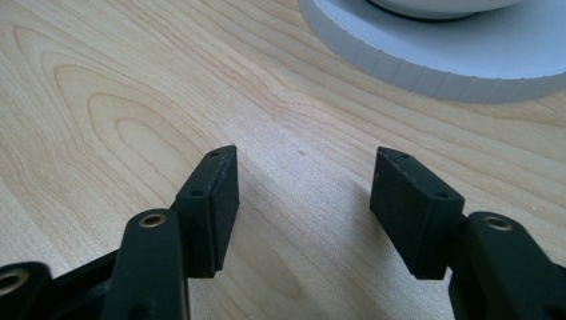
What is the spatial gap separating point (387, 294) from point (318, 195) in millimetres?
40

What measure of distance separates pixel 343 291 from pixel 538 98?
0.128 m

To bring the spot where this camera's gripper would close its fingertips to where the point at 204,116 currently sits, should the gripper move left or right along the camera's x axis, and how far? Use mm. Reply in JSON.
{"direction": "left", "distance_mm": 43}

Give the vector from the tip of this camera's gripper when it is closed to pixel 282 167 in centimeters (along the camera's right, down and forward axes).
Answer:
(-0.9, -0.4, 0.3)

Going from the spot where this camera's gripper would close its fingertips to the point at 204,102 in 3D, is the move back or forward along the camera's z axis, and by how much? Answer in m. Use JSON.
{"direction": "forward", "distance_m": 0.019}

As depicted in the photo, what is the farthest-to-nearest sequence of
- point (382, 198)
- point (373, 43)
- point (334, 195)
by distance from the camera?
point (373, 43) > point (334, 195) > point (382, 198)

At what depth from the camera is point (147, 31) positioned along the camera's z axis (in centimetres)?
15.6

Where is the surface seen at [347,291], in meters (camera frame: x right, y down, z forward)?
(0.021, 0.042, 0.093)

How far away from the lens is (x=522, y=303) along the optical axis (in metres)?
0.045

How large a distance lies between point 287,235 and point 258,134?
4.5 centimetres

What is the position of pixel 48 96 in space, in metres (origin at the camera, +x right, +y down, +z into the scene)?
(-0.108, -0.029, 0.133)

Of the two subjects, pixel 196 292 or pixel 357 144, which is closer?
pixel 196 292

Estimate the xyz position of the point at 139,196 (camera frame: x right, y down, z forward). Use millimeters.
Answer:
(-54, 14, 109)

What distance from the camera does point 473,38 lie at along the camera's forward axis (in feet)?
0.440

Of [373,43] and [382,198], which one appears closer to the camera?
[382,198]

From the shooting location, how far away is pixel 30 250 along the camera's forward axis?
0.325 ft

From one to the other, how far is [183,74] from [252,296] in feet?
0.344

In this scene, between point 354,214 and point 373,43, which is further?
point 373,43

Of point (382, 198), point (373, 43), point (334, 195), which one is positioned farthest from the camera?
point (373, 43)

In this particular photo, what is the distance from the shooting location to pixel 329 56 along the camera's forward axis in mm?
146

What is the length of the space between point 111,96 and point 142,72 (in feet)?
0.061

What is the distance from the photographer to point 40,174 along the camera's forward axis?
0.371 feet

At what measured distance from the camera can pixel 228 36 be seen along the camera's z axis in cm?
15.4

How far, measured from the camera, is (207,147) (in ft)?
0.392

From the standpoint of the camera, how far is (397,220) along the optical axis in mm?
80

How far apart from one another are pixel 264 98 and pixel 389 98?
5.7 cm

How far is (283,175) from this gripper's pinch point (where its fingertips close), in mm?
8
